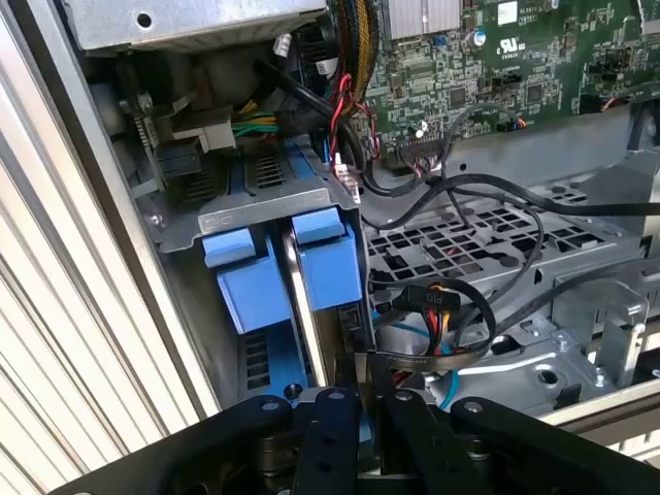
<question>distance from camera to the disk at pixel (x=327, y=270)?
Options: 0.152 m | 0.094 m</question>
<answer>0.152 m</answer>
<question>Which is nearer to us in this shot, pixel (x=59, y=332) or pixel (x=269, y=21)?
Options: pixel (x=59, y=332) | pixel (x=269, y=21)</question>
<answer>pixel (x=269, y=21)</answer>
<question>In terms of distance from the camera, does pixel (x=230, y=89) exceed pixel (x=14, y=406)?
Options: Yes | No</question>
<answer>No</answer>
